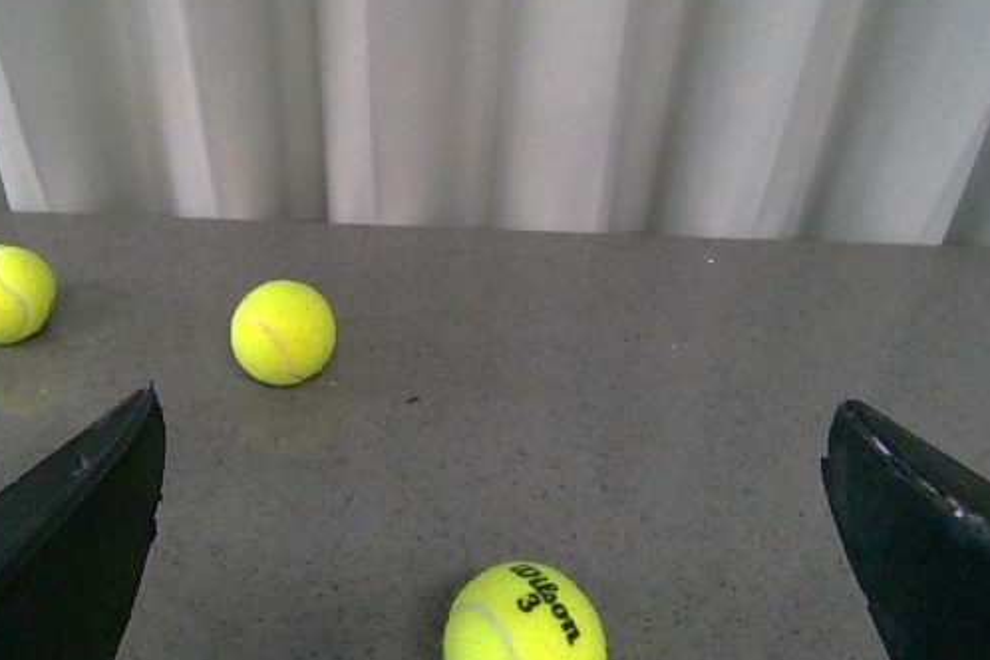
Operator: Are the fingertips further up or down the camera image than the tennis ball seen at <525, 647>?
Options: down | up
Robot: up
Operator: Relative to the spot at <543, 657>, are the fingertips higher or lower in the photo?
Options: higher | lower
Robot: higher
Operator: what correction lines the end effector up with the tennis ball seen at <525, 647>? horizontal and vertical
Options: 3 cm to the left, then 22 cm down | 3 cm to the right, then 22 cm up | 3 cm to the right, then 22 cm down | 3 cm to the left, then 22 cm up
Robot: 3 cm to the right, then 22 cm down
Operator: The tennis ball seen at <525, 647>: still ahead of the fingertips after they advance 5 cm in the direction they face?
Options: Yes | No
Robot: Yes
